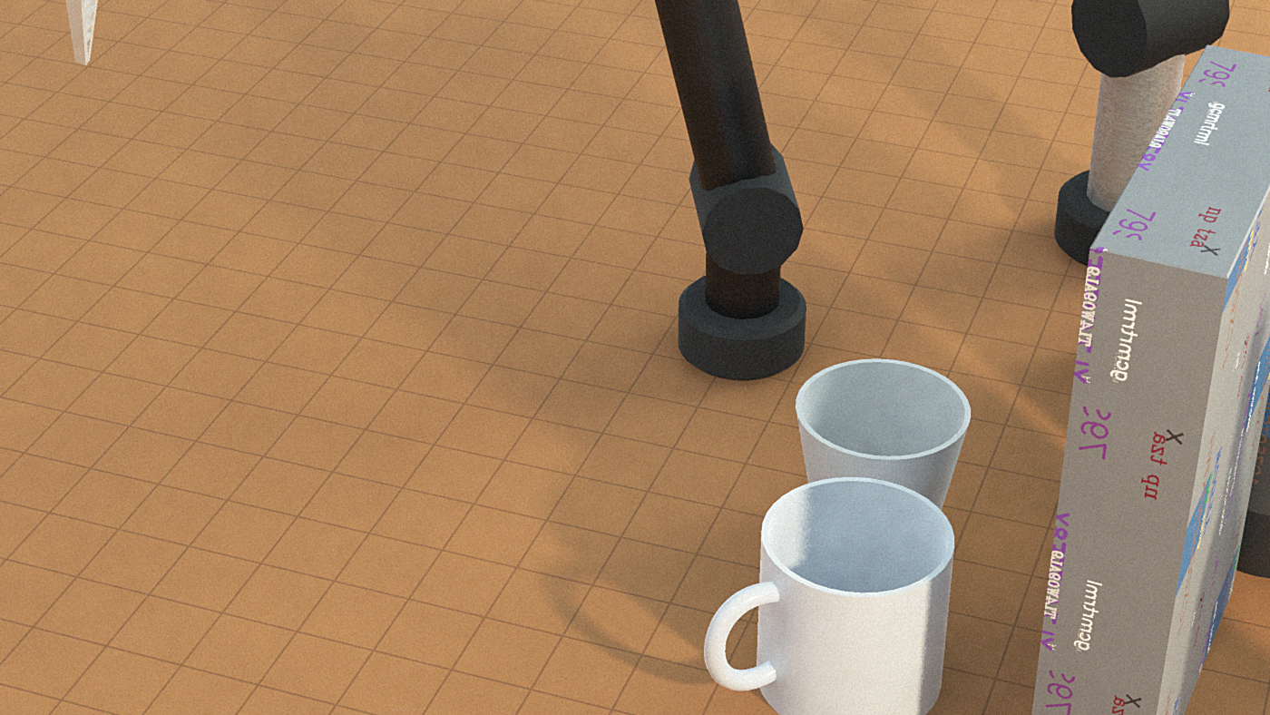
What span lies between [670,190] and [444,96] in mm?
207

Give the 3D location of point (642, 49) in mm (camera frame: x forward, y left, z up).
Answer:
(1734, -6, 226)

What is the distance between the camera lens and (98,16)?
70.07 inches

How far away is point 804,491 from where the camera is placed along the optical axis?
45.20 inches

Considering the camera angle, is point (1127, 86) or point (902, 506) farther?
point (1127, 86)

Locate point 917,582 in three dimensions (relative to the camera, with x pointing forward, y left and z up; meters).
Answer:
(1.089, -0.130, -0.104)

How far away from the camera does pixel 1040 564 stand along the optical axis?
1.238 m

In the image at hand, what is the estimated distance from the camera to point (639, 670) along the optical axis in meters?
1.170

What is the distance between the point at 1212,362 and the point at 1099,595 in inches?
5.24

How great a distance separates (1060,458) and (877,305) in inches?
7.12

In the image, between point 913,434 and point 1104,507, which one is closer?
point 1104,507

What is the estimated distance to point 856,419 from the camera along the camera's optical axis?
49.89 inches

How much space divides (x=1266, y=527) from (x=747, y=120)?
352 mm

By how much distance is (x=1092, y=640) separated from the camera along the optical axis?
3.364ft

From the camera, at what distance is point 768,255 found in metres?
1.336

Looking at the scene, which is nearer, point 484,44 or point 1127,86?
point 1127,86

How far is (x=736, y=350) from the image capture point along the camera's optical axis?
1.363 metres
